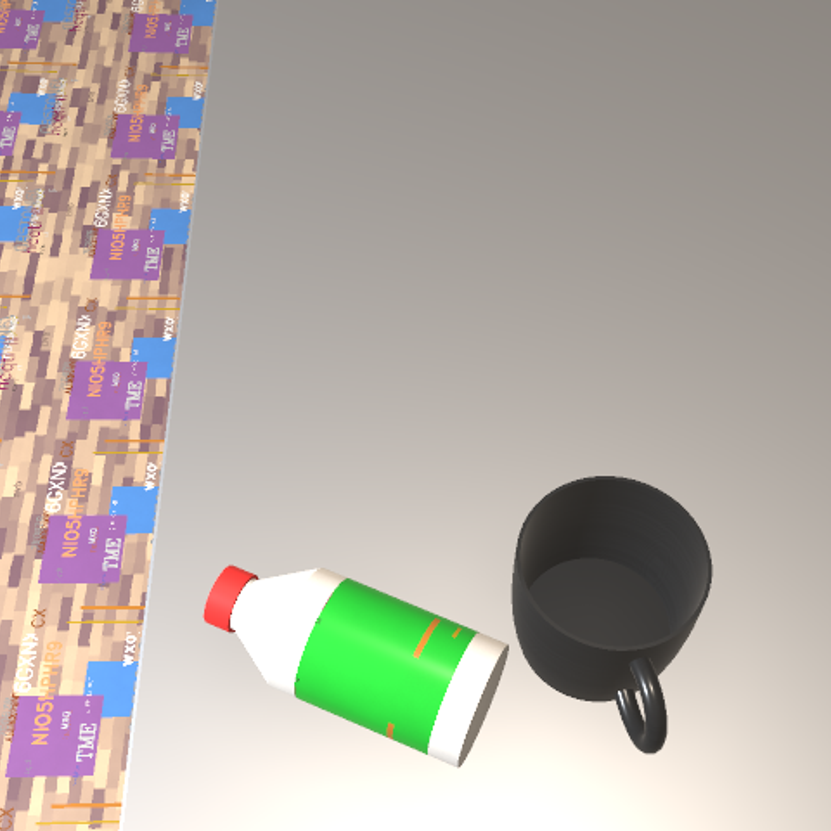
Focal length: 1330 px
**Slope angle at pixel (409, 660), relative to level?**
~11°

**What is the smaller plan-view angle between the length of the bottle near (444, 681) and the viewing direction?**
~67°

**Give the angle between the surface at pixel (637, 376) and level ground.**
~0°

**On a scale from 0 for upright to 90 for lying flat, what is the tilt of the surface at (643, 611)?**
~90°

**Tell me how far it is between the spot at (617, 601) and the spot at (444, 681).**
~12.6 centimetres

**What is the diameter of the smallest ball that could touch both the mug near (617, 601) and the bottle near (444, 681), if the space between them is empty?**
~0.9 centimetres

